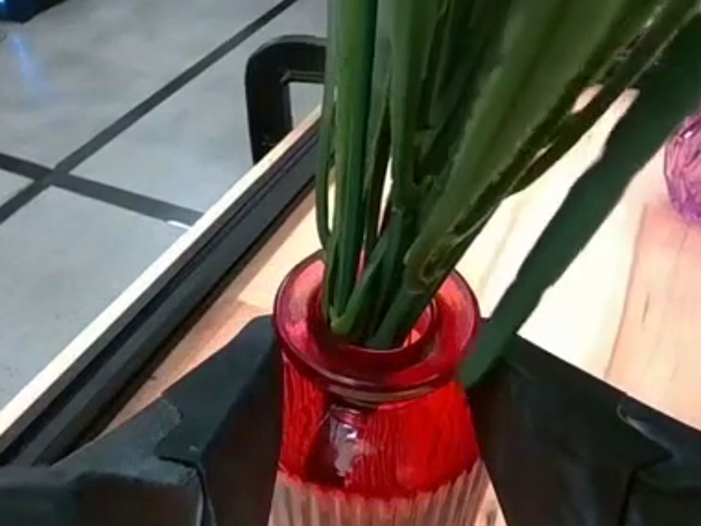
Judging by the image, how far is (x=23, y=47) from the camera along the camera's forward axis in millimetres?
2512

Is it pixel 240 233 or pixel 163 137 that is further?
pixel 163 137

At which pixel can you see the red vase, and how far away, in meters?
(375, 408), 0.097 meters

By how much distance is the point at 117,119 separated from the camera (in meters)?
2.026

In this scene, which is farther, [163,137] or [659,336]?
[163,137]

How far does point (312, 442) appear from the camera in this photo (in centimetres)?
10.1

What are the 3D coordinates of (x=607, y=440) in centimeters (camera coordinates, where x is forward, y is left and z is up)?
(6.6, -2.8, -1.9)

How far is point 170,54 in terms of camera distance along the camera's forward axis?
2396 mm

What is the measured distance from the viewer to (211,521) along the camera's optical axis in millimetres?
60

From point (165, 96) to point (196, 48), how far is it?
16.00 inches

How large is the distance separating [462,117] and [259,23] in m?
2.746

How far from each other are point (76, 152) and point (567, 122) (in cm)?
204.8

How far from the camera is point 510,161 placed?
7.0 centimetres

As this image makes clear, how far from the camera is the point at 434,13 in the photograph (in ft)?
0.206

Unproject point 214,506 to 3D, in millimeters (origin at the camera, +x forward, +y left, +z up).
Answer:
(62, 14, -25)

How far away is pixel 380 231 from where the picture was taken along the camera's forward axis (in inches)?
3.40

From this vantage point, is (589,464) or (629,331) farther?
(629,331)
